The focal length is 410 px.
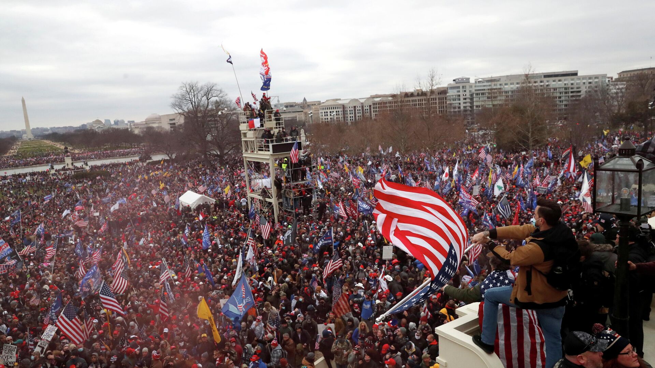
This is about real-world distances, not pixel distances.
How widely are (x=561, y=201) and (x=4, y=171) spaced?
3495 inches

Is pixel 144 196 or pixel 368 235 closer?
pixel 368 235

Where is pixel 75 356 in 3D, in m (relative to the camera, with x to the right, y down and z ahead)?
(-5.54, 3.80, 8.98)

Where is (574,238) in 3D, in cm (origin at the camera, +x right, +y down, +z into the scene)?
(222, 49, 367)

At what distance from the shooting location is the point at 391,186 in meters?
5.70

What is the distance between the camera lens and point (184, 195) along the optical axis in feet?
90.1

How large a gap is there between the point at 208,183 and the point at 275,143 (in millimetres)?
14309

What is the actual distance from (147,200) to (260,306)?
74.9ft

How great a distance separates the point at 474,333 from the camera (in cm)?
495

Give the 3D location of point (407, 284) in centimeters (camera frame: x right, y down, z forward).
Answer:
(222, 278, 1125)

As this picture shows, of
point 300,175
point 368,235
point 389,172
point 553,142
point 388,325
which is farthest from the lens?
point 553,142

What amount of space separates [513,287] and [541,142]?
45.4 m

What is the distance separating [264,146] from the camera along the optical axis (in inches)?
877

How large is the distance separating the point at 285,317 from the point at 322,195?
648 inches

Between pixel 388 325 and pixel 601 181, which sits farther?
pixel 388 325

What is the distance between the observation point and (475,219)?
55.1 ft

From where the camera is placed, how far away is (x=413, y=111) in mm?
62438

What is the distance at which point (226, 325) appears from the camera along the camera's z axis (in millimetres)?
10266

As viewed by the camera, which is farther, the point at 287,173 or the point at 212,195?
the point at 212,195

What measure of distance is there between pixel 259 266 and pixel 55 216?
72.4 ft

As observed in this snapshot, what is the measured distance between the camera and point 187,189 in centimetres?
3394

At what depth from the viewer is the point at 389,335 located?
802 cm

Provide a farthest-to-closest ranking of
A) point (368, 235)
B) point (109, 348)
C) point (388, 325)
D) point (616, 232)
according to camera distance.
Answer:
point (368, 235) → point (109, 348) → point (388, 325) → point (616, 232)
